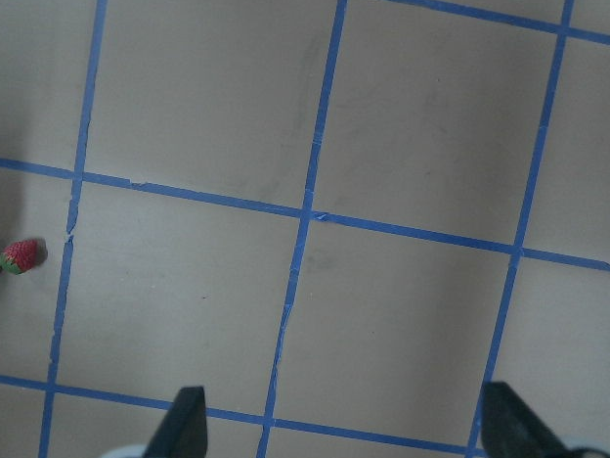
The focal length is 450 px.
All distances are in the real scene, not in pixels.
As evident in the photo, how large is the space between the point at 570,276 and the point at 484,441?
1.424 feet

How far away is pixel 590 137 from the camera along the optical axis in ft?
1.616

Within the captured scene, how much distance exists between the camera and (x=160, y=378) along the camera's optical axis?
1.634 ft

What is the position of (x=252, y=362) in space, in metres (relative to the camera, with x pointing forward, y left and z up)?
(0.501, 0.058, -0.147)

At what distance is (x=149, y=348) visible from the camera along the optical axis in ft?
1.625

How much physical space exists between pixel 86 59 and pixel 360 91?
0.287 meters

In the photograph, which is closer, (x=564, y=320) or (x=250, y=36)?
(x=250, y=36)

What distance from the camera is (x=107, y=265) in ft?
1.598

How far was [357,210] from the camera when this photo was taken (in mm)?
492

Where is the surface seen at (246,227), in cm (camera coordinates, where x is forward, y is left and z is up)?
(48.9, 6.3, 0.2)

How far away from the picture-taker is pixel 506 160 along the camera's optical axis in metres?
0.492

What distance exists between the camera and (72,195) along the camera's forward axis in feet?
1.575

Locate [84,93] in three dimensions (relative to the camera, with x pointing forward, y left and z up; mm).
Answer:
(473, 229, 141)

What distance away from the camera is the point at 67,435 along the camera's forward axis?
49.8 cm

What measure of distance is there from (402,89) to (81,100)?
0.336m

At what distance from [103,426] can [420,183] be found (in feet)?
1.439

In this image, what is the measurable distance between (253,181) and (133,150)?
13.0 cm

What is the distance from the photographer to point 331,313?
1.639 feet

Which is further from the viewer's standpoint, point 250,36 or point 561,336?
point 561,336

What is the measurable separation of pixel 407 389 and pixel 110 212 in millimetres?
378
